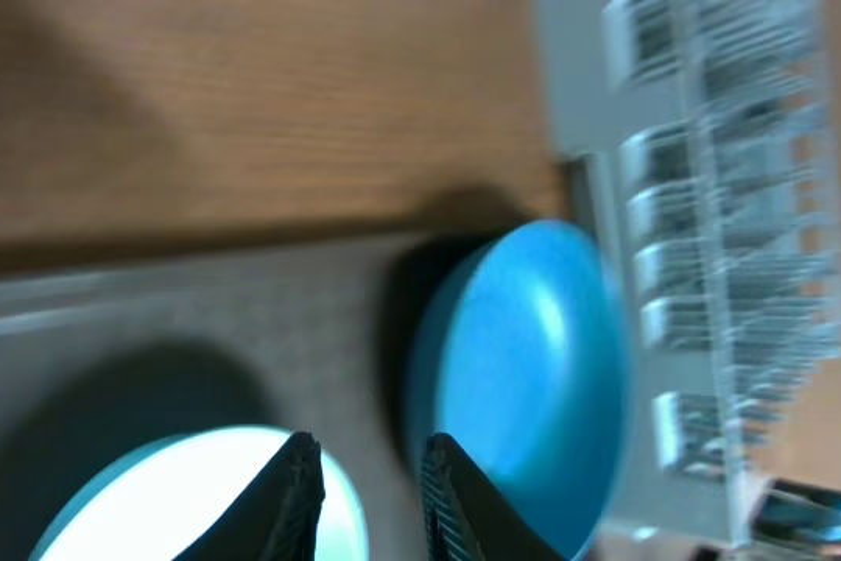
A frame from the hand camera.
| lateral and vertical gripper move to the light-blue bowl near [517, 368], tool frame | right 10.4 cm, then down 13.7 cm |
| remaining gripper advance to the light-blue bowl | 21.8 cm |
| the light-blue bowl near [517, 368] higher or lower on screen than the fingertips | higher |
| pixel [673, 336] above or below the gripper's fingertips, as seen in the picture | above |
